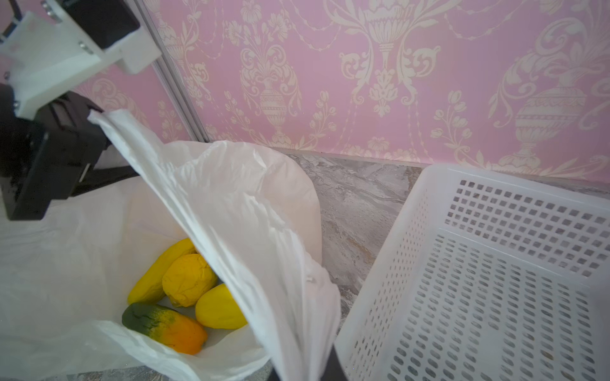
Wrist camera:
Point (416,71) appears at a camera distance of 0.404 m.
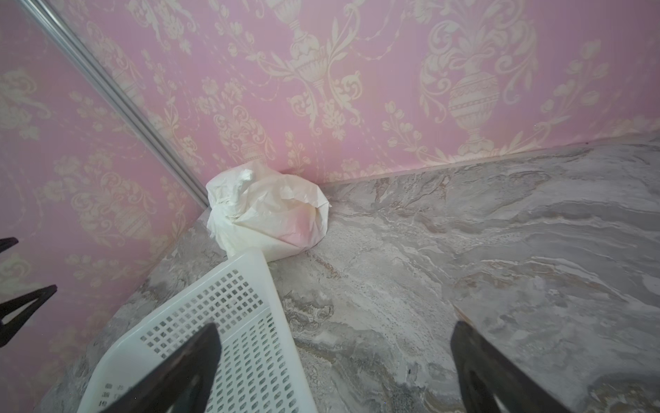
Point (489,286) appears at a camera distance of 0.297 m.
